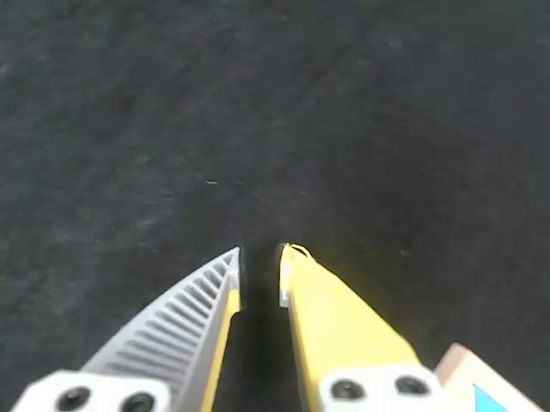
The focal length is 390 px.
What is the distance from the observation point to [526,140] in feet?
0.576

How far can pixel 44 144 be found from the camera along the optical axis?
12.7 centimetres

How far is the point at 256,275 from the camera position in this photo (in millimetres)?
147

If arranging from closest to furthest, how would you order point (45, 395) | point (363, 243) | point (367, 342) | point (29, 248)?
point (45, 395), point (367, 342), point (29, 248), point (363, 243)

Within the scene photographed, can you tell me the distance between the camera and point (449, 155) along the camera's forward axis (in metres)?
0.166

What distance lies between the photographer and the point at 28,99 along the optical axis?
0.411ft

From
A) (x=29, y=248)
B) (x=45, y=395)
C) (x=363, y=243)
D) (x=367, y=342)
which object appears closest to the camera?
(x=45, y=395)

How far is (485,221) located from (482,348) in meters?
0.057

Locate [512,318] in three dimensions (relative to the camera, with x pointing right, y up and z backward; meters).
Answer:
(0.112, -0.054, -0.179)

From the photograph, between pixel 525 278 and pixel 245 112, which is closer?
pixel 245 112

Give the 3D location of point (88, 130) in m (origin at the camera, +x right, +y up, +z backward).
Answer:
(-0.059, 0.023, -0.130)

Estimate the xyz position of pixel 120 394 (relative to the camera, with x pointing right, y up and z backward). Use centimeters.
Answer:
(-2.6, -3.4, -6.9)

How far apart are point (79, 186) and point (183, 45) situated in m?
0.060

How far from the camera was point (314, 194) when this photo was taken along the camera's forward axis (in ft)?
0.497

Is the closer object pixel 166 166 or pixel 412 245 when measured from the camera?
pixel 166 166

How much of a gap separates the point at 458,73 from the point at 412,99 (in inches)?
0.97

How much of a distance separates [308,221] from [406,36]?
8.4 cm

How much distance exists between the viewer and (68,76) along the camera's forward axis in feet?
0.419

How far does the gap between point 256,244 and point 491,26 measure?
0.138 m

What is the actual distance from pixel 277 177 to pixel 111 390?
0.094 meters

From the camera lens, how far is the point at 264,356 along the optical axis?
0.491ft

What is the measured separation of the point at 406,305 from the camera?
0.164 metres
